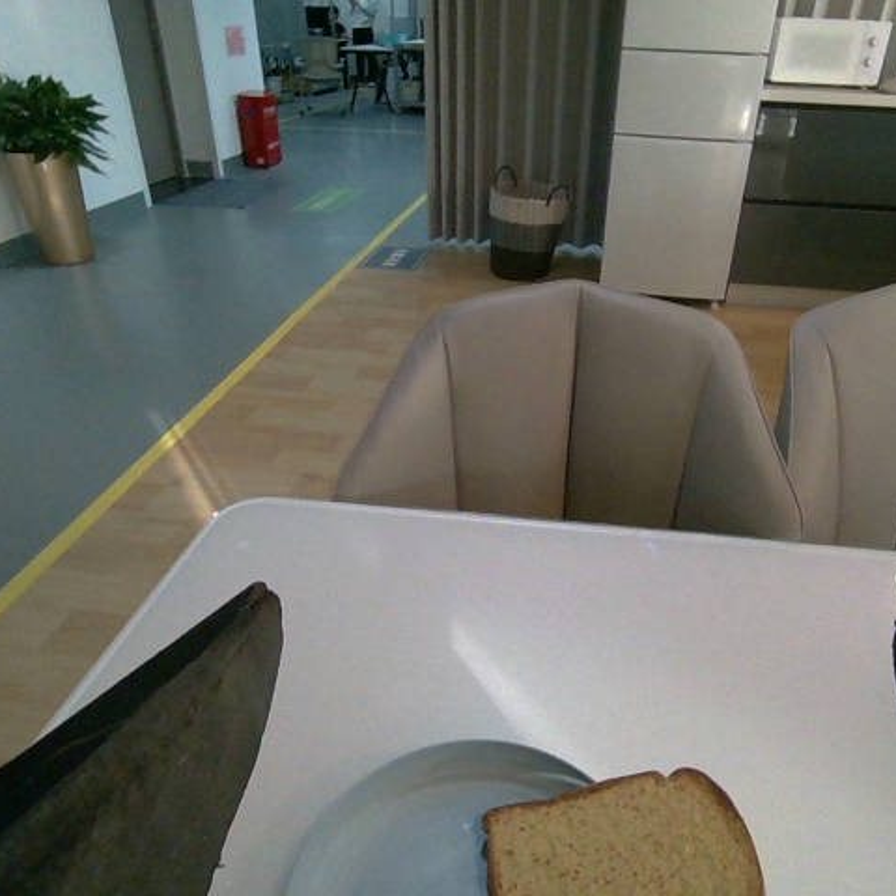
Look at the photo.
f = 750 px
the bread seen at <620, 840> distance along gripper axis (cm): 16
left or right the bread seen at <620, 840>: right
